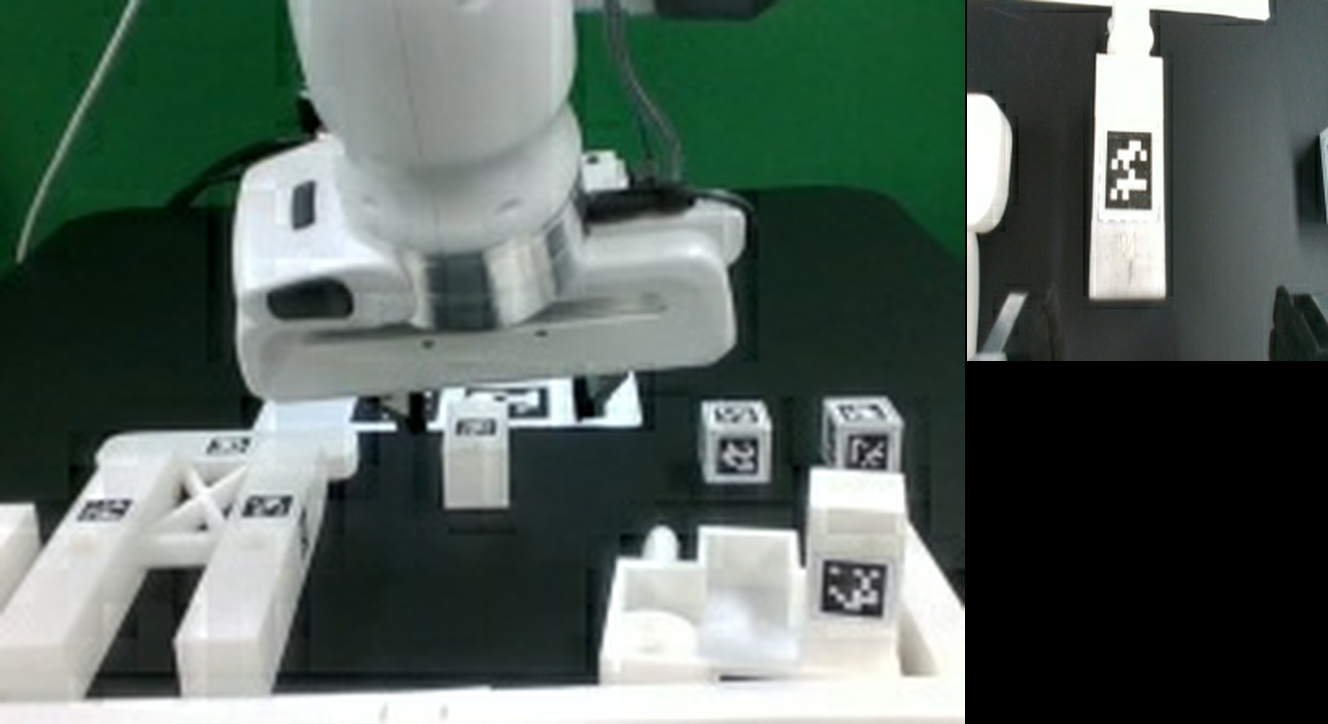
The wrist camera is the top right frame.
How wide does the long white rectangular plastic bar located at (1133, 242) measure?

3.1 centimetres

depth from camera for the long white rectangular plastic bar located at (1133, 242)

10.6 centimetres

